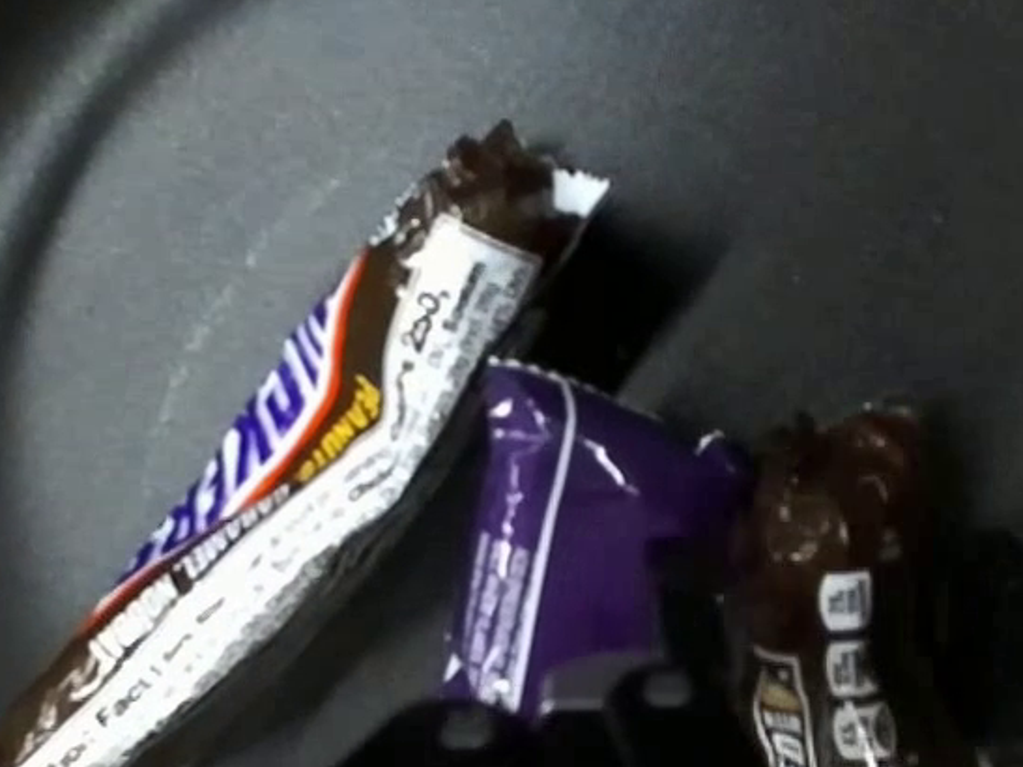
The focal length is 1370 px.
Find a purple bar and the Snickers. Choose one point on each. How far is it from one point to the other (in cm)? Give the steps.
Purple bar: at (575, 528), depth ≈ 17.3 cm
Snickers: at (296, 511), depth ≈ 19.0 cm
Gap in the image plane ≈ 3.9 cm
Depth gap = 19.0 - 17.3 = 1.7 cm
Distance = √(gap in the image plane² + depth gap²) = √(3.9² + 1.7²) = 4.3 cm
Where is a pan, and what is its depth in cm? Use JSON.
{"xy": [874, 100], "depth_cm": 19.6}
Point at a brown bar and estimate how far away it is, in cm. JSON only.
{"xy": [855, 623], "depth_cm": 16.7}
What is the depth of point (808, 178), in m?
0.20
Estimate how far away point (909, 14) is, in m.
0.19
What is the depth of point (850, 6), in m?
0.20
